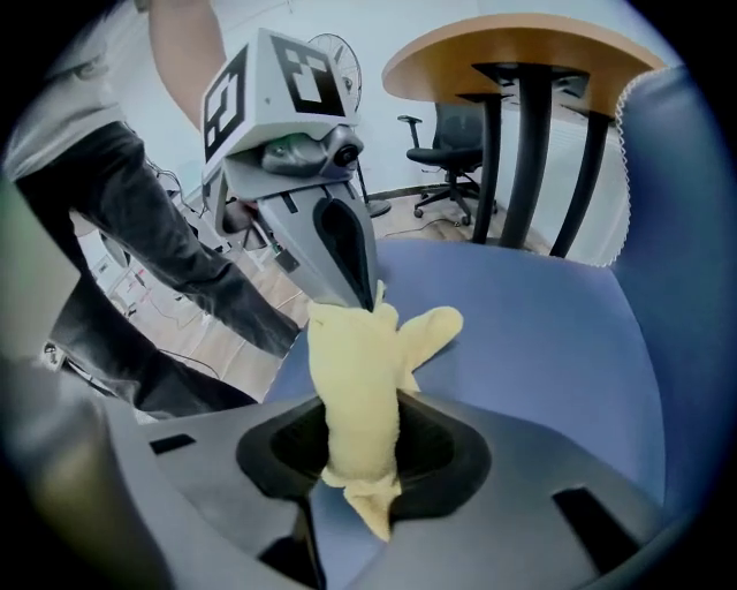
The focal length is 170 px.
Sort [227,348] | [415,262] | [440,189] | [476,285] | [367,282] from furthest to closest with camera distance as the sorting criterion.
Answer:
[440,189] > [227,348] > [415,262] > [476,285] > [367,282]

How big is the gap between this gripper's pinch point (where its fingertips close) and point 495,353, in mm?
109

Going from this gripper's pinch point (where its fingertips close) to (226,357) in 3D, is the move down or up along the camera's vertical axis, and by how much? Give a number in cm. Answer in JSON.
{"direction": "down", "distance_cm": 28.7}

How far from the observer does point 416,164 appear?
1.310 m

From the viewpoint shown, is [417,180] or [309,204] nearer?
[309,204]

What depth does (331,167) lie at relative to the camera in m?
0.106

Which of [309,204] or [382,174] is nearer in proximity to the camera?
[309,204]

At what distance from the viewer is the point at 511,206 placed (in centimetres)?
36.0

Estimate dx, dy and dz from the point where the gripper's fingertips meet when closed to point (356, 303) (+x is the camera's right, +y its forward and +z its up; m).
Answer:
(-0.001, 0.016, 0.050)

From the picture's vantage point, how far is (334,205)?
12.2 centimetres

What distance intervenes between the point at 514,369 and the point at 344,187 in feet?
0.656

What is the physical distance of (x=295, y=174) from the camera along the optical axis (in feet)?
0.309

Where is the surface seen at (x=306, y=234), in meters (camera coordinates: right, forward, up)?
(-0.038, 0.100, 0.040)

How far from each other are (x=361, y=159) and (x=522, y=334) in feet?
5.820

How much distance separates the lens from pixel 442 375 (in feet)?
0.386

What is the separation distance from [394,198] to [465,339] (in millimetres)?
1736

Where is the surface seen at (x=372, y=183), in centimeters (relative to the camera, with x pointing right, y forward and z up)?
(4.1, 148.0, 110.7)

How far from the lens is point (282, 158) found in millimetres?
83

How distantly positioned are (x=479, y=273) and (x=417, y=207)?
1192 millimetres

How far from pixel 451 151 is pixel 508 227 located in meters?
0.753

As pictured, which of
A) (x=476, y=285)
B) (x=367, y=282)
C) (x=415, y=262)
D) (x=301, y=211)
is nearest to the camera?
(x=301, y=211)

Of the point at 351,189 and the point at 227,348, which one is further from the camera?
the point at 227,348

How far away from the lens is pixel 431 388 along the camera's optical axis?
11.4cm

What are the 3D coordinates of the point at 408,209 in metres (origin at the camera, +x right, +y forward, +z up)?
(0.327, 1.305, 0.739)

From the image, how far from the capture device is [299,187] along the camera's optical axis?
96mm

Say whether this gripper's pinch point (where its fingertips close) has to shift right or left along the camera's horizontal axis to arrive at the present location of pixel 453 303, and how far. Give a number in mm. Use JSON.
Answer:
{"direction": "right", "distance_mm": 87}

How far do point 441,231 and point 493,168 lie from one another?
0.493 meters
